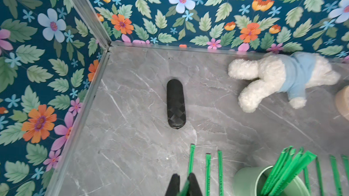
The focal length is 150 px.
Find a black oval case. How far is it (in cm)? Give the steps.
Position in the image: (176, 103)
Opposite edges: (174, 78), (177, 128)
Size in the image = √((177 - 174)² + (128 - 78)²) = 50 px
Real size ≈ 16.6 cm
Depth = focal length × real size / size in the image = 150 × 16.6 / 50 = 49.8 cm
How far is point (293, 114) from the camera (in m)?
0.499
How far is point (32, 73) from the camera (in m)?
0.399
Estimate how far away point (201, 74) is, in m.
0.573
